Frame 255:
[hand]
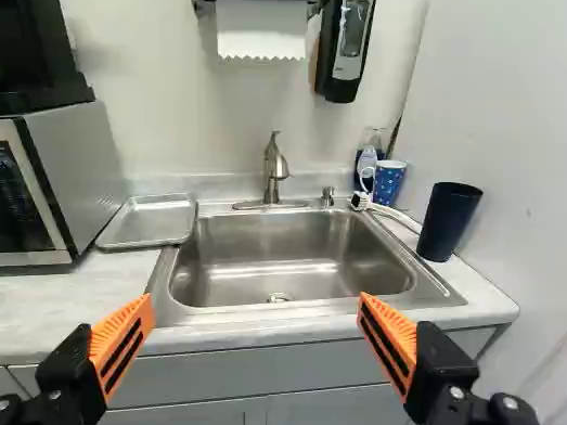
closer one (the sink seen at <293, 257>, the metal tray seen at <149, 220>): The metal tray
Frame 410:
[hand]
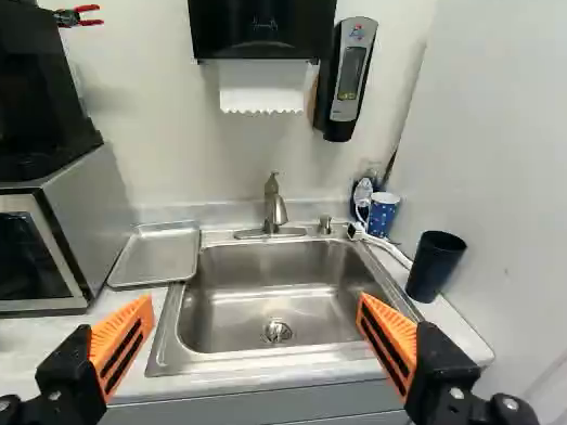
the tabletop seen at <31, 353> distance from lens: 54 centimeters
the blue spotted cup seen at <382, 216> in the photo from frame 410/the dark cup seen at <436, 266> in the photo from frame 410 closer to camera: The dark cup
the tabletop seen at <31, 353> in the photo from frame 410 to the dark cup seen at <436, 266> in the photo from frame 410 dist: 92 centimeters
